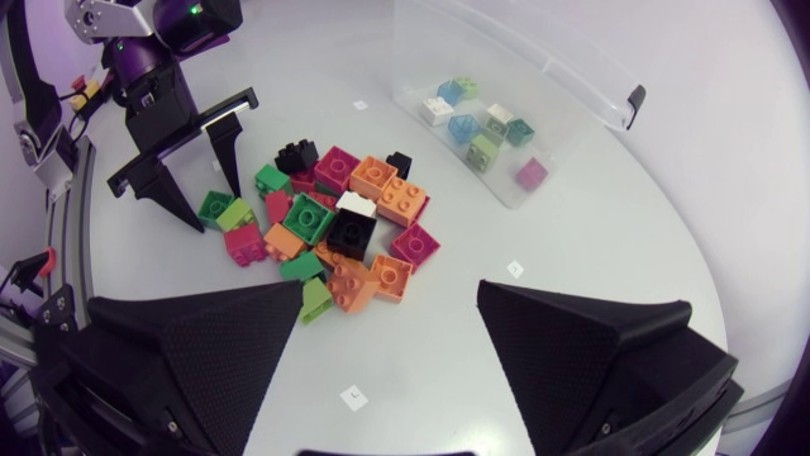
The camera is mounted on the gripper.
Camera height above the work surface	24 cm
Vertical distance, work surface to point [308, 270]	3 cm
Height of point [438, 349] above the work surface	0 cm
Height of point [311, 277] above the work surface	3 cm
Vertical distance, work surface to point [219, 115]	9 cm
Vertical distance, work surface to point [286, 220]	4 cm
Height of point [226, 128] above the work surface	8 cm
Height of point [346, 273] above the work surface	3 cm
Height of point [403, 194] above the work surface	4 cm
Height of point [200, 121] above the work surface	9 cm
